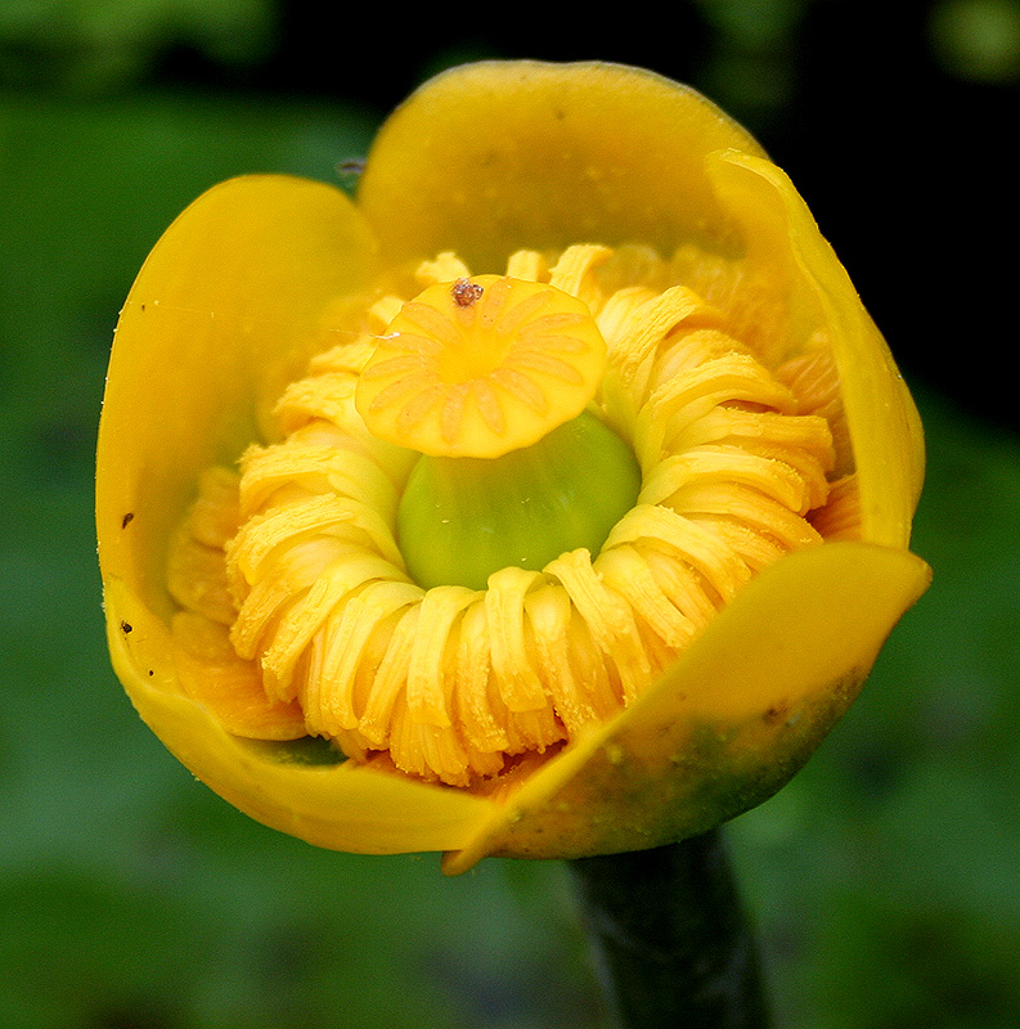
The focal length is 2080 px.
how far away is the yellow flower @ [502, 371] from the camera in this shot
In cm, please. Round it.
around 9 cm

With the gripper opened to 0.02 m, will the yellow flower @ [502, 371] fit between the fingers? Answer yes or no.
no

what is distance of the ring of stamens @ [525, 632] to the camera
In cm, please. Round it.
around 9 cm

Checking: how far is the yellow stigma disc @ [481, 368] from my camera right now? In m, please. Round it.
around 0.09 m

